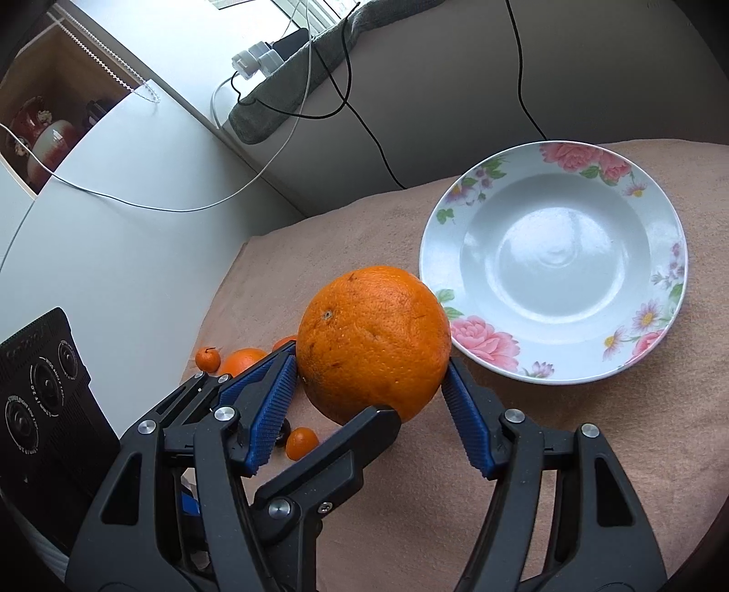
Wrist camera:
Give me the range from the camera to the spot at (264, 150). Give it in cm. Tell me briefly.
45.5 centimetres from the camera.
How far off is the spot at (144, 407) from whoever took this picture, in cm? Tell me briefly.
Roughly 30.2 centimetres.
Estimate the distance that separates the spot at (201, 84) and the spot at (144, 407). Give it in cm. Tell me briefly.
~60.0 centimetres
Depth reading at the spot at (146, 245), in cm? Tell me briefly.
Maybe 33.8 centimetres.
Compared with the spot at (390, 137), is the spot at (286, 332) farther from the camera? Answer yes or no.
No
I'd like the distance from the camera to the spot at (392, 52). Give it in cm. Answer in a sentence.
Its depth is about 25.4 centimetres.
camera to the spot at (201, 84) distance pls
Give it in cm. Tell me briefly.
Roughly 38.0 centimetres.
